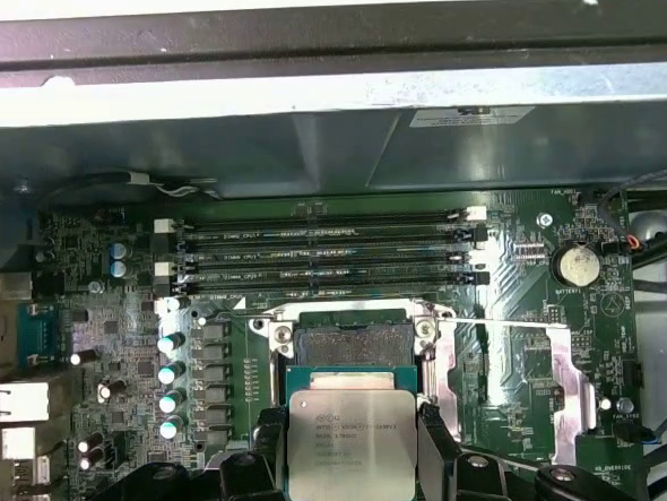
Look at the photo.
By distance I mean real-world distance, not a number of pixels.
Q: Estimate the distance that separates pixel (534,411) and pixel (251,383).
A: ~5.6 inches
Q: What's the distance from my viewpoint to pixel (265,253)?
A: ~8.8 inches
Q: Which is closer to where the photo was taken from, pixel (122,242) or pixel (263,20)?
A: pixel (263,20)
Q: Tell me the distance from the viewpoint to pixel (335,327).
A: ~8.7 inches
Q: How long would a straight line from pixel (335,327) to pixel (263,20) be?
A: ~6.5 inches
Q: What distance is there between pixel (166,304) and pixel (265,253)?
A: ~2.2 inches
